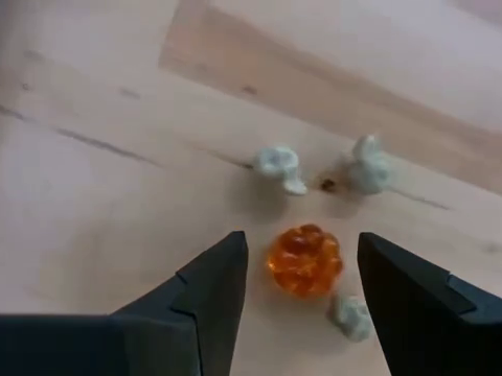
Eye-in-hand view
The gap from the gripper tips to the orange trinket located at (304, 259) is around 0.006 m.
